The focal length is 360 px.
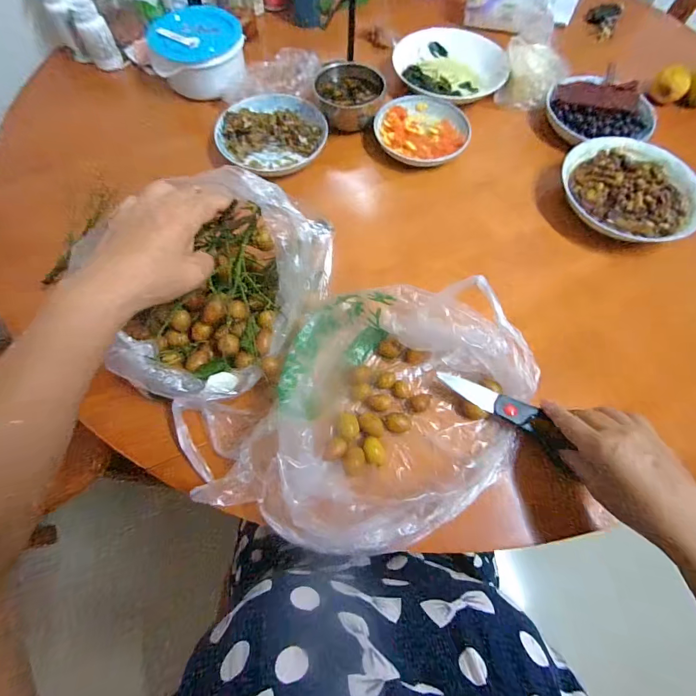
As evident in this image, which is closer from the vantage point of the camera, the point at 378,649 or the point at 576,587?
the point at 378,649

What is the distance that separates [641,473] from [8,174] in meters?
0.829

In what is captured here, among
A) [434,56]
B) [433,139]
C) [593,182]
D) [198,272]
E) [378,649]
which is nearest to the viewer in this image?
[378,649]

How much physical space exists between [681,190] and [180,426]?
746mm

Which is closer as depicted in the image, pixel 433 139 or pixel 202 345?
pixel 202 345

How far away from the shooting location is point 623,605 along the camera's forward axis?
380 millimetres

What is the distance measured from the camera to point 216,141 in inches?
22.77

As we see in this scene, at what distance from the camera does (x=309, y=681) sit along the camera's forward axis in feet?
0.778

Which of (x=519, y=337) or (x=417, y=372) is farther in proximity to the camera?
(x=417, y=372)

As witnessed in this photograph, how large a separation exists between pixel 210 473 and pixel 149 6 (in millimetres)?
892

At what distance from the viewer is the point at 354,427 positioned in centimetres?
40.5

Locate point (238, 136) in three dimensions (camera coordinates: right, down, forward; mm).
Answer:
(-175, -337, 582)

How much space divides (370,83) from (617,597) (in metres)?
0.775

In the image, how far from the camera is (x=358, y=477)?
15.02 inches

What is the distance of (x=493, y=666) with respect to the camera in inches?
9.85

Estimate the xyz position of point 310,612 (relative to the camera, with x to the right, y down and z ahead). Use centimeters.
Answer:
(-2.8, 20.1, 27.8)

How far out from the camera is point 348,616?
28.2 cm

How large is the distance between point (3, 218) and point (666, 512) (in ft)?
2.627

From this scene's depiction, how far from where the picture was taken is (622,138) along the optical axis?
58.3 cm

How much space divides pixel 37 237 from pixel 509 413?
0.624 metres

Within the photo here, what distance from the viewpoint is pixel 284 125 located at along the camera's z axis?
0.592 meters

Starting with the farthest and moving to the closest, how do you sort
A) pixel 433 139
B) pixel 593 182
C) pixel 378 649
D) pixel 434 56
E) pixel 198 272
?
pixel 434 56 > pixel 433 139 > pixel 593 182 > pixel 198 272 > pixel 378 649

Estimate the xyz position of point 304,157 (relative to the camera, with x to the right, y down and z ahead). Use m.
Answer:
(-0.070, -0.305, 0.585)
